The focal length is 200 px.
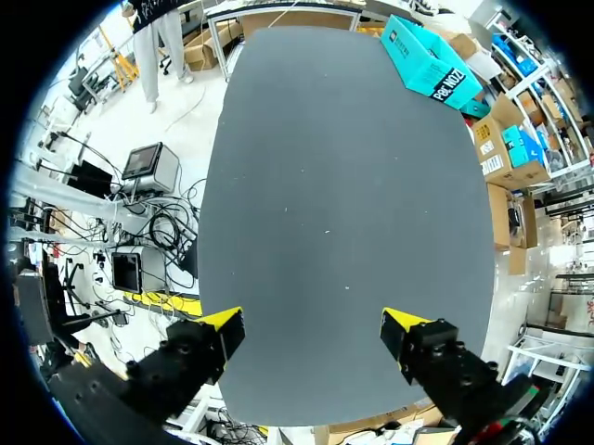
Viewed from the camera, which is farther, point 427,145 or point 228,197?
point 427,145

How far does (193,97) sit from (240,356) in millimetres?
1710

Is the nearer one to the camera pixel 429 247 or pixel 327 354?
pixel 327 354

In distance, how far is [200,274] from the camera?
0.942 feet

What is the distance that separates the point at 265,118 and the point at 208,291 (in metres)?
0.338

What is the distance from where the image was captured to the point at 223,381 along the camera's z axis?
0.877 ft

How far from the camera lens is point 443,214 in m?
0.341

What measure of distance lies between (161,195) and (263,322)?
3.444 ft

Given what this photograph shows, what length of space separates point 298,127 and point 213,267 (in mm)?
295

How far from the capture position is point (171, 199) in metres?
0.900

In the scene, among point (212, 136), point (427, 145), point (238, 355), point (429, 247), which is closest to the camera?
point (238, 355)

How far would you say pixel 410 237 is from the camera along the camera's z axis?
12.84 inches

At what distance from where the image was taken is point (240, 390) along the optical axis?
0.268 metres

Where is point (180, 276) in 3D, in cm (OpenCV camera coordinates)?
(-70.4, 21.8, 87.9)

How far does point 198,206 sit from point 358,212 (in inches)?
36.43

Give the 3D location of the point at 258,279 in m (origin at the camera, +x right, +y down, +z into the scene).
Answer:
(-0.081, 0.067, 0.295)

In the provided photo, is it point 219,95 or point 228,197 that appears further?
point 219,95

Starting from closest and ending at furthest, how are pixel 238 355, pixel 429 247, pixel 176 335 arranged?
pixel 176 335
pixel 238 355
pixel 429 247

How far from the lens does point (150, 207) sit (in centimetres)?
84.7

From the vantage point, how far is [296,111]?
0.333 meters

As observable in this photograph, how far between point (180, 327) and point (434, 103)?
68.7 centimetres

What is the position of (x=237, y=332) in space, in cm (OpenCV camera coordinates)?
(-4.0, 5.3, 9.4)

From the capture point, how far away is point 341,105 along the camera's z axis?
0.345m
